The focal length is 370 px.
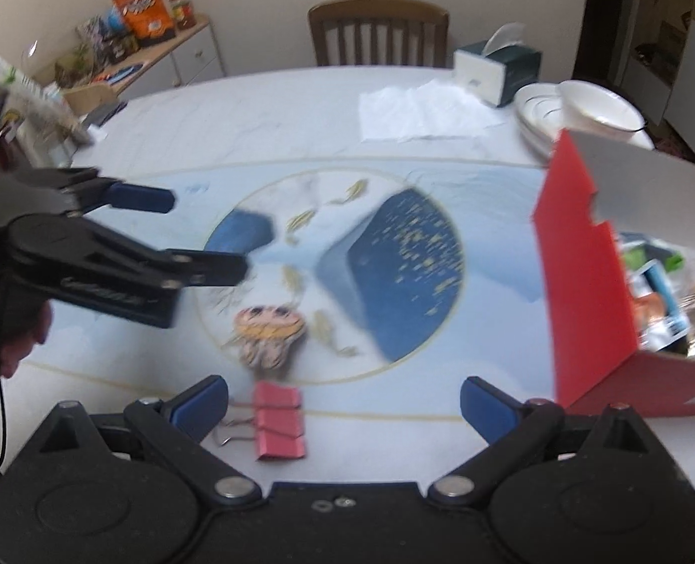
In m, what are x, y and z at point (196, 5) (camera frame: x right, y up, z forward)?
(-0.536, 0.993, 0.975)

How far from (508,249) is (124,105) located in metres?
0.810

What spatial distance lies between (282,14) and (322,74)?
0.722m

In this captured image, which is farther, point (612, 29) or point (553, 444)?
point (612, 29)

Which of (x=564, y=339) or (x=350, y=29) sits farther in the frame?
(x=350, y=29)

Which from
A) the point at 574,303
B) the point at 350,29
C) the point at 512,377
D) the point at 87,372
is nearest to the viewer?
the point at 574,303

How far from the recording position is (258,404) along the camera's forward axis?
241mm

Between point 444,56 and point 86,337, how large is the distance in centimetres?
119.0

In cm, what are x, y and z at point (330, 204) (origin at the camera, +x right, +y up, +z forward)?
(-1.7, 7.9, 37.8)

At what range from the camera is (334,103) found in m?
0.516

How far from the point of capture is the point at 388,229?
35.1 cm

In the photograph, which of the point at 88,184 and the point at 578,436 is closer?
the point at 578,436

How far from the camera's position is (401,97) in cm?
50.5

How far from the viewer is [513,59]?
0.439m

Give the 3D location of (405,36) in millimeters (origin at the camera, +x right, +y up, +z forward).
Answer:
(193, 814, 1030)

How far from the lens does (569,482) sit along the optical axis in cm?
4.9

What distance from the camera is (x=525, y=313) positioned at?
0.285 meters

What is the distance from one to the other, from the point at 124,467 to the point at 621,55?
3.423 m

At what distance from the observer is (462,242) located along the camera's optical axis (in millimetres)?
335

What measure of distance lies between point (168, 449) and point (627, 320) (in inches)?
8.15

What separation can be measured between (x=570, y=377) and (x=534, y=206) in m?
0.208

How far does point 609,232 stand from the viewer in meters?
0.188

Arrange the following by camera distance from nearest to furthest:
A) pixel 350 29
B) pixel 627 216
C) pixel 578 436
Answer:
pixel 578 436
pixel 627 216
pixel 350 29
